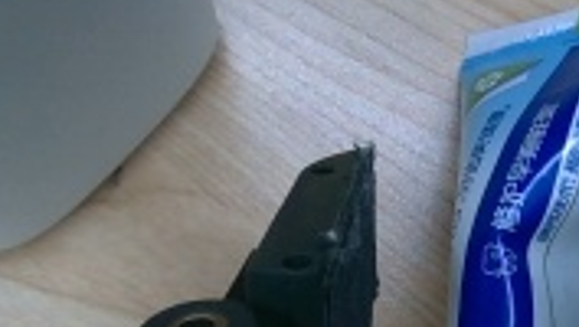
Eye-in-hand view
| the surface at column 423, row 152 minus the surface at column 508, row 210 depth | 0.04 m. |
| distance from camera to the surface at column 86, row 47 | 0.11 m. |
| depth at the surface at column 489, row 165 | 0.10 m. |
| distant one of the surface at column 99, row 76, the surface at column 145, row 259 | The surface at column 145, row 259. |
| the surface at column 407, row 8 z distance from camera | 0.15 m. |
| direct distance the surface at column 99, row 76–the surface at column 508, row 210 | 0.06 m. |
